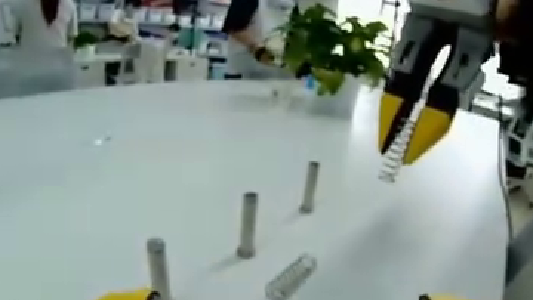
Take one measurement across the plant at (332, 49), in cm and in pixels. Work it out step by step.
Physical span: about 30.2 cm
Edge pixels: (285, 49), (384, 49)
Apparent span = 384 - 285 = 99 px
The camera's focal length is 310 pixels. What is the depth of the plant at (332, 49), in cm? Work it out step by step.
Distance = focal length * physical span / apparent span = 310 * 30.2 / 99 = 94.6 cm
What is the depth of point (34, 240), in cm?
20.5
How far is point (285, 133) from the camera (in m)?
0.665
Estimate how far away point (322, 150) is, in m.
0.588
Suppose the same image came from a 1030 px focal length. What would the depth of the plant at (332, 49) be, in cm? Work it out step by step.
Distance = focal length * physical span / apparent span = 1030 * 30.2 / 99 = 314.2 cm
